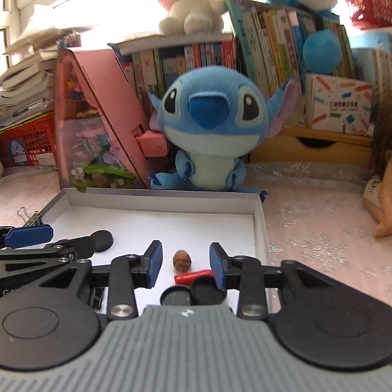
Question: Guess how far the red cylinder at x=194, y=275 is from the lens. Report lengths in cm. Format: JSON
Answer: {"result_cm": 20.7}

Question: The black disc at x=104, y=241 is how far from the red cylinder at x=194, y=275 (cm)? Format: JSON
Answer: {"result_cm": 12.3}

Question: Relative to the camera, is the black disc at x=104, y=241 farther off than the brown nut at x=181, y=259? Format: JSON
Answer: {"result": true}

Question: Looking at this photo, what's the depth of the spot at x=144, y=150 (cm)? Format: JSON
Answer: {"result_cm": 32.9}

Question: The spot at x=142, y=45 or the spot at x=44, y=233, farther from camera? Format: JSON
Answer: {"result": "spot at x=142, y=45"}

